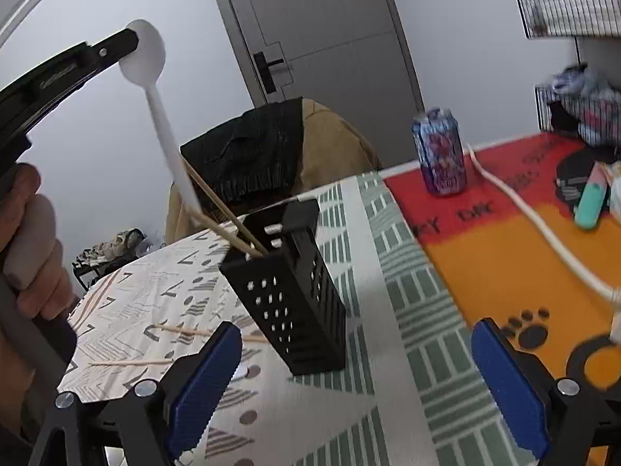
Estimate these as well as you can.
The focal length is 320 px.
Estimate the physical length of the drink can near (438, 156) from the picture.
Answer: roughly 4.8 in
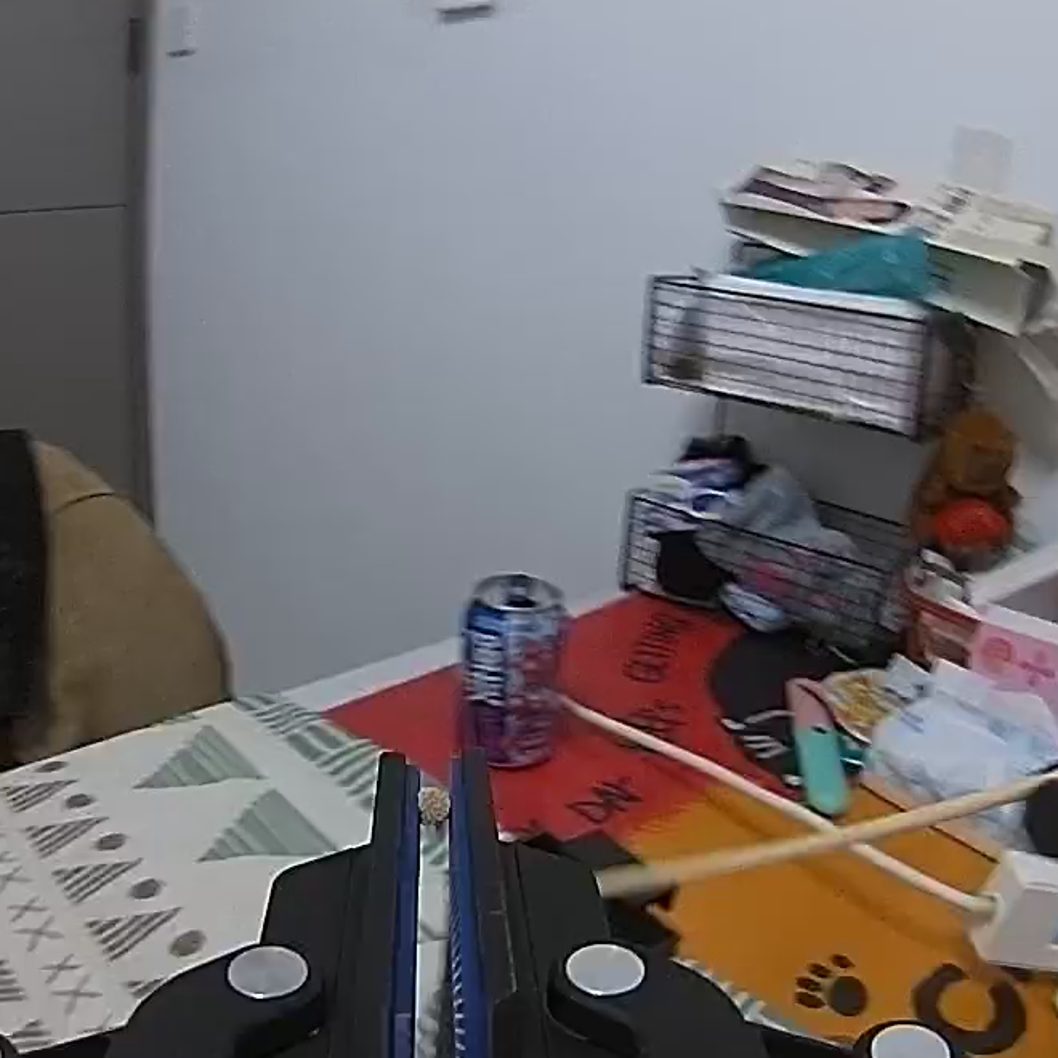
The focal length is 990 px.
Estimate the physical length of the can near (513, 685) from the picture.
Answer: roughly 4.9 in
